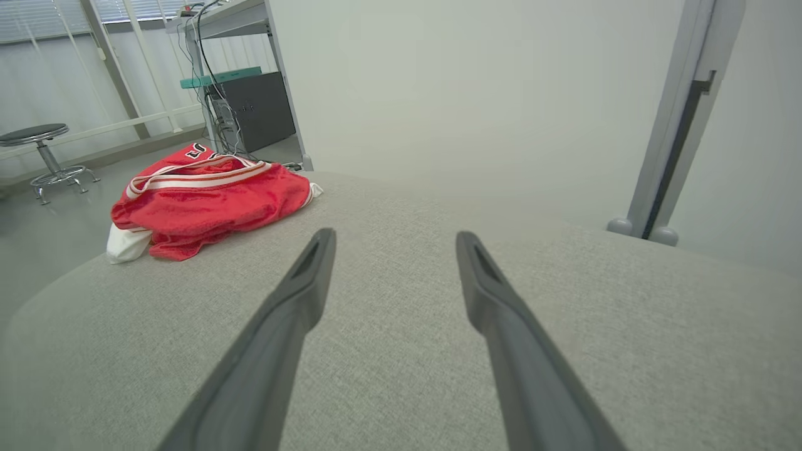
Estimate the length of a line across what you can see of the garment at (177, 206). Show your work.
Physical size ≈ 22.2 cm
Edge pixels: (108, 236), (279, 163)
Apparent size = √((279 - 108)² + (236 - 163)²) = 186 px
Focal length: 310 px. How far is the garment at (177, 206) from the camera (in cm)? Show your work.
Distance = focal length · physical size / apparent size = 310 · 22.2 / 186 = 37.0 cm
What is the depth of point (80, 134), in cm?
188.1
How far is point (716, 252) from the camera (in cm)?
49.1
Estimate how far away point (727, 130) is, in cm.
42.3
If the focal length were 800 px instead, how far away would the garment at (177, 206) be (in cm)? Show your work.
Distance = focal length · physical size / apparent size = 800 · 22.2 / 186 = 95.5 cm
